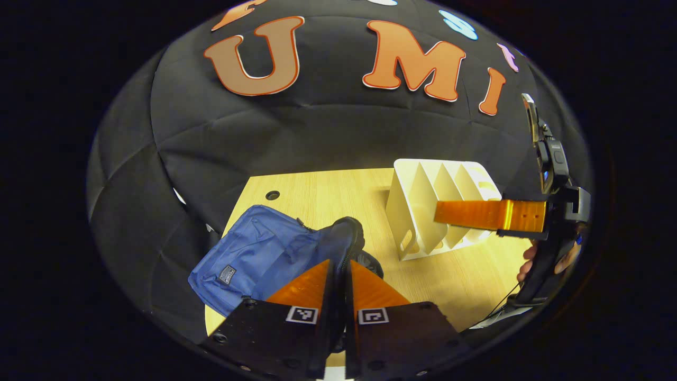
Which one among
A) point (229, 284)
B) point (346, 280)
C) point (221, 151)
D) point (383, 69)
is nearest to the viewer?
point (346, 280)

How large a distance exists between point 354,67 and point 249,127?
401 mm

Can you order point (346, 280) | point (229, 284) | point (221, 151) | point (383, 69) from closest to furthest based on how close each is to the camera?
1. point (346, 280)
2. point (229, 284)
3. point (383, 69)
4. point (221, 151)

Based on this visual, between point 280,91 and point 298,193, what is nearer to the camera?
point 280,91

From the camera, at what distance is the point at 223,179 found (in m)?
0.622

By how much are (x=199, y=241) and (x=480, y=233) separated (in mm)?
1170

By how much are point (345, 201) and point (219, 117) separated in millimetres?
558

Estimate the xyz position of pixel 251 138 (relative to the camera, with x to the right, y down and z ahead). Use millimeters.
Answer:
(-312, -222, 523)

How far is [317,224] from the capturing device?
1.640 ft

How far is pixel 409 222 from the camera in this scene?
34.9 centimetres

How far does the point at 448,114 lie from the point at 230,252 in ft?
2.740

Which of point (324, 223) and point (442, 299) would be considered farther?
point (324, 223)

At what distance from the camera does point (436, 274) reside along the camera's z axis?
34.2 cm

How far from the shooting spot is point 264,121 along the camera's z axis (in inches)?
18.99

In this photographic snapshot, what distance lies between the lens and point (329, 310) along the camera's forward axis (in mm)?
70

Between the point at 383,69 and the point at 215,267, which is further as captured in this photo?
the point at 383,69

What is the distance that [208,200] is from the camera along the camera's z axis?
0.647m

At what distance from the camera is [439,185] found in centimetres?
45.6

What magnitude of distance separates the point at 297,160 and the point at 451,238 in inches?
24.33

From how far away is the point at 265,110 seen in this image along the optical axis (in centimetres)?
44.7

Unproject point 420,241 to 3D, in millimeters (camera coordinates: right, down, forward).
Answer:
(235, 157, 427)

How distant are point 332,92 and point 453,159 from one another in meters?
0.630

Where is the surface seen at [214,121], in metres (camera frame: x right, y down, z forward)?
(-0.425, -0.276, 0.417)
